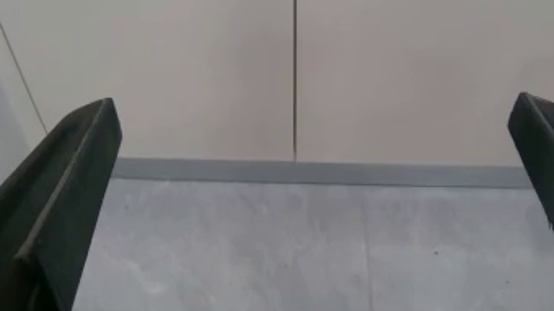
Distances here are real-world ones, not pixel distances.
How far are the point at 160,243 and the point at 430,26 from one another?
1.902 ft

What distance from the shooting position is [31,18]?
0.715 metres

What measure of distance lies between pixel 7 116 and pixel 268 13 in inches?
17.44

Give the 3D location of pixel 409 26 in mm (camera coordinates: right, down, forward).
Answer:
(178, -174, 707)

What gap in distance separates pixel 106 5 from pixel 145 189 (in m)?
0.415

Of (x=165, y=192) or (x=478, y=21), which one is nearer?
(x=478, y=21)

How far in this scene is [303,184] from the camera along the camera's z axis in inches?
40.04

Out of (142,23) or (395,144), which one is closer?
(142,23)

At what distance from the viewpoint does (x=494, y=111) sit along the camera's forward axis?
31.96 inches

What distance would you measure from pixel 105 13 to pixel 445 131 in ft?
1.787

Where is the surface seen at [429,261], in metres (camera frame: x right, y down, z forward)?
(0.260, 0.181, 0.909)

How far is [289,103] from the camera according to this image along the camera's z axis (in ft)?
2.673

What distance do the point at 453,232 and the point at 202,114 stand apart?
48.9cm

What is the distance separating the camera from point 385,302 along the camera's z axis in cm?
86.2

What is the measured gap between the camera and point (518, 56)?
73.7 cm

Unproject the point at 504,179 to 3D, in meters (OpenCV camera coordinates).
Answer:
(0.427, 0.046, 0.994)

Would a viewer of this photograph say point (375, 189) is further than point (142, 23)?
Yes

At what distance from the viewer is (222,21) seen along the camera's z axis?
713mm

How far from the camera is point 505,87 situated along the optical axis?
776 mm

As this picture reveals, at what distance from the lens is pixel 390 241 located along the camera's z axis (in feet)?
3.072

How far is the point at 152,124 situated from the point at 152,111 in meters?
0.029
